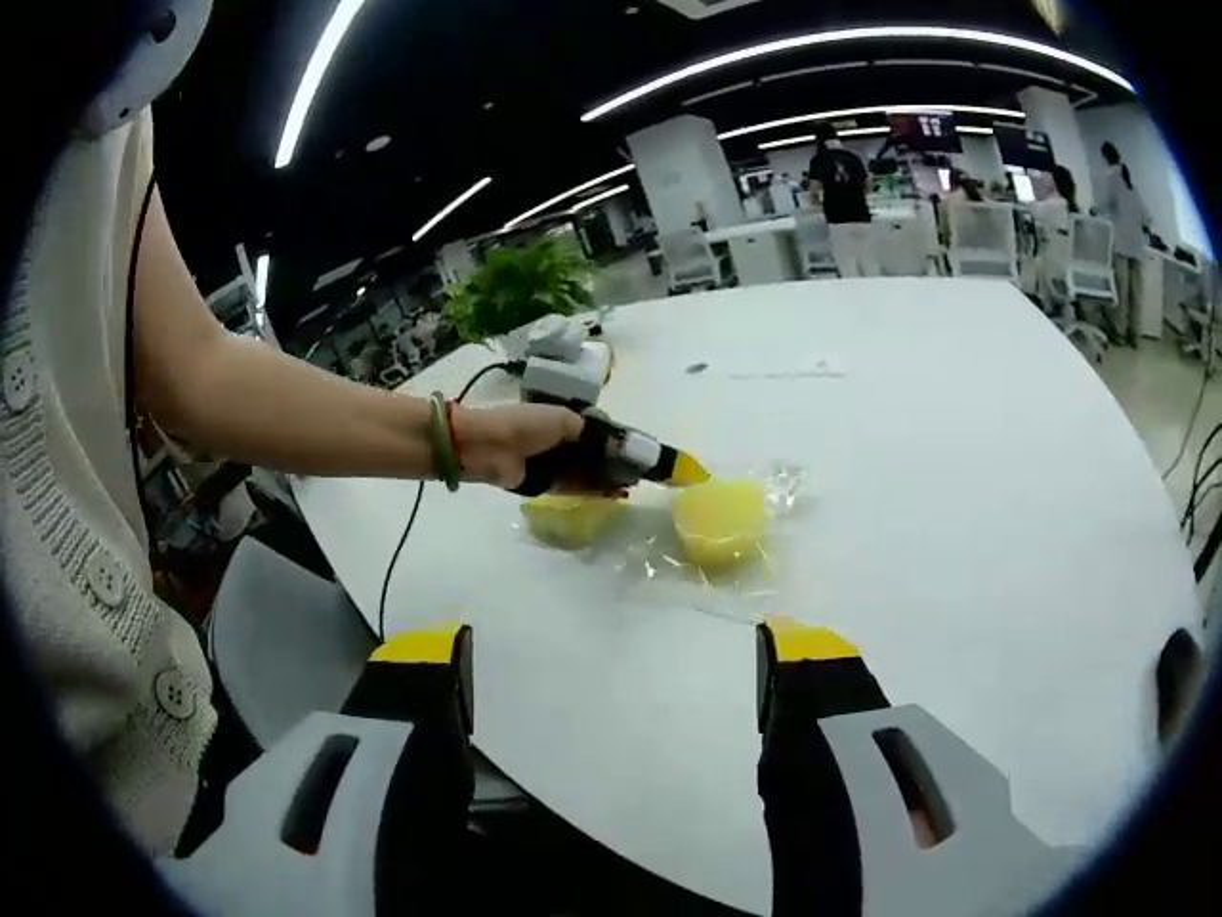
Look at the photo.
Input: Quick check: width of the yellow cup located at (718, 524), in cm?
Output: about 7.3 cm
